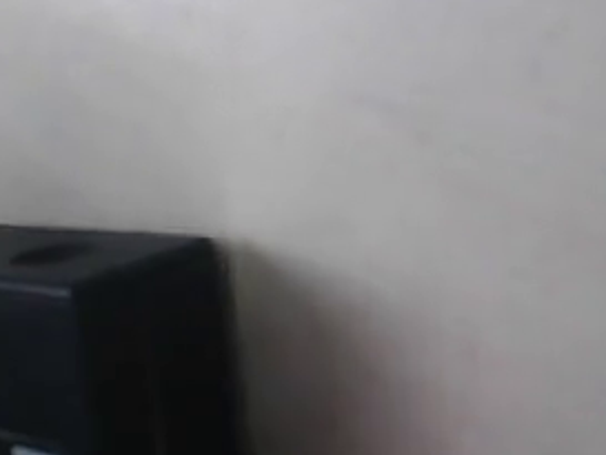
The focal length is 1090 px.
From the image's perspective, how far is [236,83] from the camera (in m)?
0.14

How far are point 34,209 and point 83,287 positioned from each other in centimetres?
5.5

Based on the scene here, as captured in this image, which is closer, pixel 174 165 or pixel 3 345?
pixel 3 345

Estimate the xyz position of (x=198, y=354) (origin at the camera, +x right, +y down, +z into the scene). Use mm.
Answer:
(-13, 15, 132)

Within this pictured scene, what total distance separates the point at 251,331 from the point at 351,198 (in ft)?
0.08

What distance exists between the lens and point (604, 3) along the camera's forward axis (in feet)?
0.36

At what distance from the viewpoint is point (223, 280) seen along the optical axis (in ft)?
0.48

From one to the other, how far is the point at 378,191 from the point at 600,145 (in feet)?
0.09

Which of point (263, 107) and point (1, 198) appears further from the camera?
point (1, 198)

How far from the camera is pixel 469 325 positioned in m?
0.13

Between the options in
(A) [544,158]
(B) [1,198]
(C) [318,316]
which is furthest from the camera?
(B) [1,198]

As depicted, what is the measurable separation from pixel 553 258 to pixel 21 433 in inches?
2.42

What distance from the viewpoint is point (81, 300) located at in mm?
113

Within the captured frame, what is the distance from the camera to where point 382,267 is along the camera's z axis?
13.1 centimetres

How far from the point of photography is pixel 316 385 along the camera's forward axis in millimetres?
140

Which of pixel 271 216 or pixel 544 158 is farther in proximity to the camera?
pixel 271 216

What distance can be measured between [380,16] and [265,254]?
0.03 metres

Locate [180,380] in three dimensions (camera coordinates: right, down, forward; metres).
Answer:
(-0.014, 0.018, 0.129)

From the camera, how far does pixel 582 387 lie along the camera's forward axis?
120 millimetres

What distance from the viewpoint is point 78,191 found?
0.16m

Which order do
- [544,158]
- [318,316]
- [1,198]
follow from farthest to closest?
[1,198]
[318,316]
[544,158]

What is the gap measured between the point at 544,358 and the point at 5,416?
60 millimetres

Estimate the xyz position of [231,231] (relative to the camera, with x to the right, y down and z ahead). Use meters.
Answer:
(-0.009, 0.001, 0.143)
